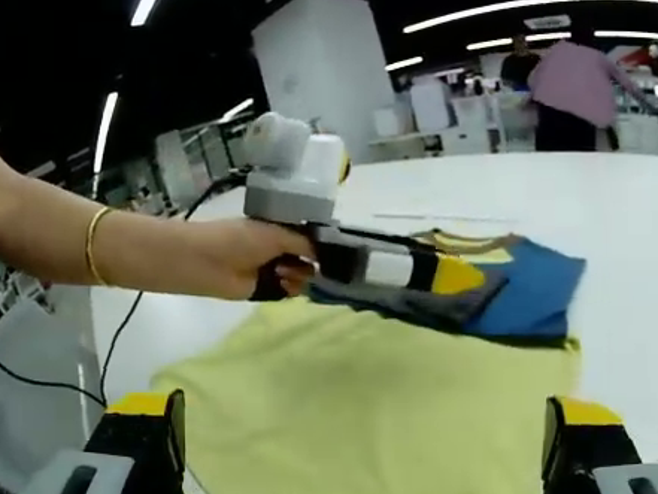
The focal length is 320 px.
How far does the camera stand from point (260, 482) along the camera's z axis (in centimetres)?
17.0

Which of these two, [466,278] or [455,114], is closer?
[466,278]

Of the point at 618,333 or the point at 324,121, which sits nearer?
the point at 618,333

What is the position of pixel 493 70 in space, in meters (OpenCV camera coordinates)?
(2.819, -3.154, 4.419)

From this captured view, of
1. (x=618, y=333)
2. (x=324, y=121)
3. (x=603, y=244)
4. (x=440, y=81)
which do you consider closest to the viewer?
(x=618, y=333)

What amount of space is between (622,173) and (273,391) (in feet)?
2.647

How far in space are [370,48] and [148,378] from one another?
12.475 feet

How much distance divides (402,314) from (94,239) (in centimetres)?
27.8

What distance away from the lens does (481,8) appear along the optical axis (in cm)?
335.7

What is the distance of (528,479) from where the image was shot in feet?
0.375

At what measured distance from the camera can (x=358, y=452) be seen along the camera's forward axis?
177 millimetres

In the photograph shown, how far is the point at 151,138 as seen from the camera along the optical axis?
4560 mm

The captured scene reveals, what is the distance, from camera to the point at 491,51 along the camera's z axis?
14.050 ft

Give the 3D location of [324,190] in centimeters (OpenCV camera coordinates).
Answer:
(-0.3, -3.7, 20.7)

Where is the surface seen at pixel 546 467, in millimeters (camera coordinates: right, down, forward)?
(62, 65, 59)

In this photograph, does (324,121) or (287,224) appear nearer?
(287,224)

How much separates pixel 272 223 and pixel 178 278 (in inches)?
3.07

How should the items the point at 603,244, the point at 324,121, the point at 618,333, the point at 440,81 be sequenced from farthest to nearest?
the point at 324,121 > the point at 440,81 > the point at 603,244 > the point at 618,333

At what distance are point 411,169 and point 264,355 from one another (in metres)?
0.870

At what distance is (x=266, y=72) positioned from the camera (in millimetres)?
3217

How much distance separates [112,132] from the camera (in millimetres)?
4133

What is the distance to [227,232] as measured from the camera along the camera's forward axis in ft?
0.683

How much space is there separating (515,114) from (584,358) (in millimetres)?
2318
